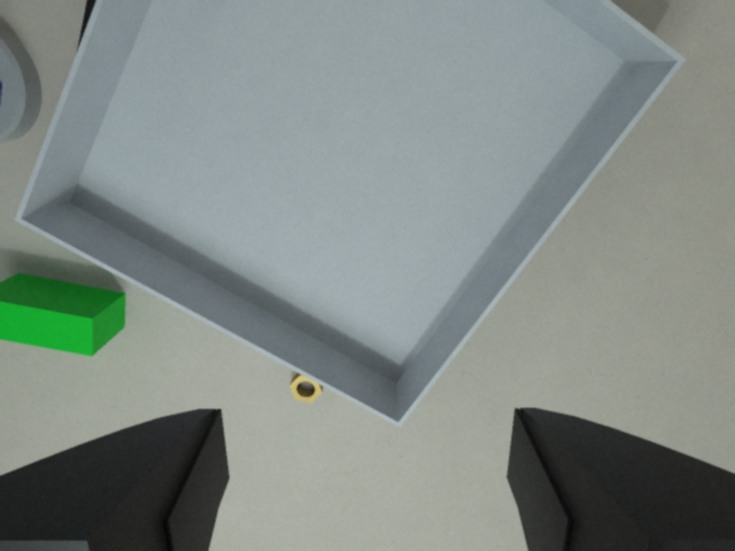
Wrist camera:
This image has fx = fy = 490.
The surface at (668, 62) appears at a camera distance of 30.6 centimeters.
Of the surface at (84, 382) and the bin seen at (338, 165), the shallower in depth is the bin seen at (338, 165).
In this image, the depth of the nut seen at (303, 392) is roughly 44.7 centimeters.
